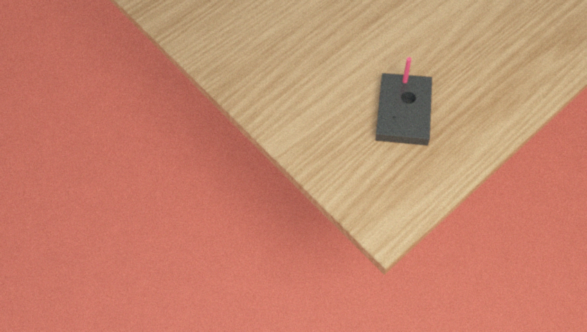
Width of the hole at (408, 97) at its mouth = 0.024 meters
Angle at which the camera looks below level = 61 degrees
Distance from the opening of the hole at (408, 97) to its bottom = 0.019 meters
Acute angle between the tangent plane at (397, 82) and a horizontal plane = 0 degrees
